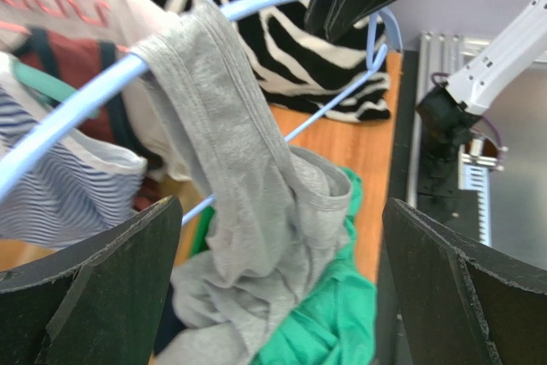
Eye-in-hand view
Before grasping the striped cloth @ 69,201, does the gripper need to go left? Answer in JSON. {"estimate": true}
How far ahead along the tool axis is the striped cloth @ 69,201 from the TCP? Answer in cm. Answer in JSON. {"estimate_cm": 14.0}
